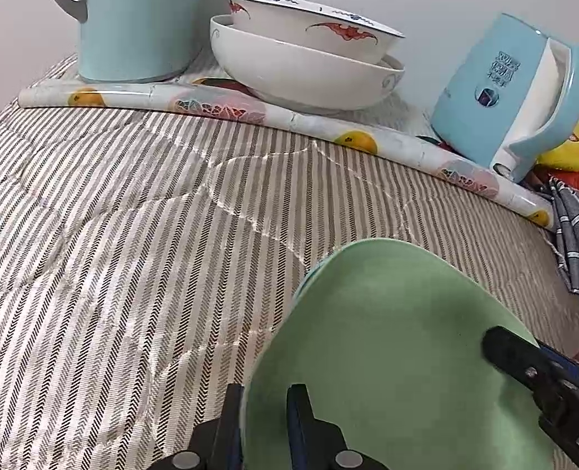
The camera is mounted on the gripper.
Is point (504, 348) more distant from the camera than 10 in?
No
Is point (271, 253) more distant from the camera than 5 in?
Yes
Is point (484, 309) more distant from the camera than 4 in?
Yes
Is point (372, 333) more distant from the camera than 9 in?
No
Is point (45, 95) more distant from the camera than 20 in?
No
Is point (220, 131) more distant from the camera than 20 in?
No
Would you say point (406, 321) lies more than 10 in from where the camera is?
No
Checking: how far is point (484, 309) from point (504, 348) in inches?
1.0
